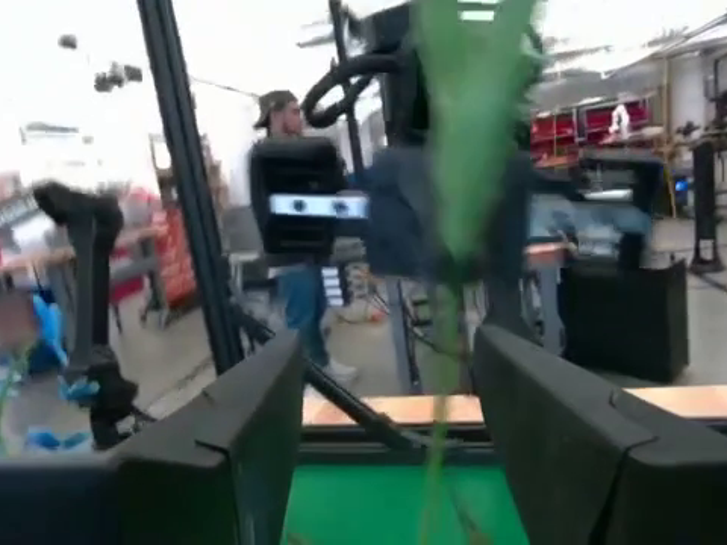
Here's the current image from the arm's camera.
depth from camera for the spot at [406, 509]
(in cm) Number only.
54

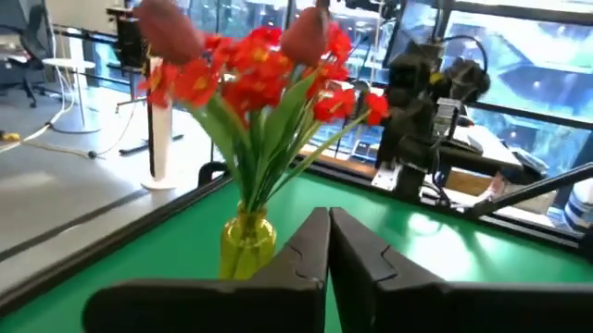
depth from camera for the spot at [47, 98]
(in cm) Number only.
379

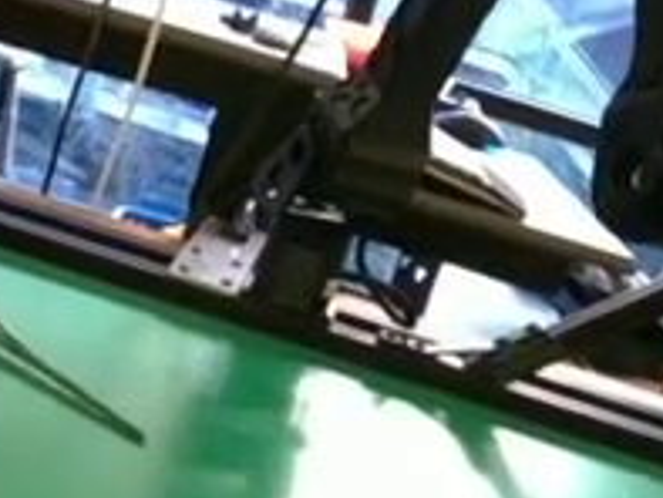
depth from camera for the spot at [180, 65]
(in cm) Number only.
108

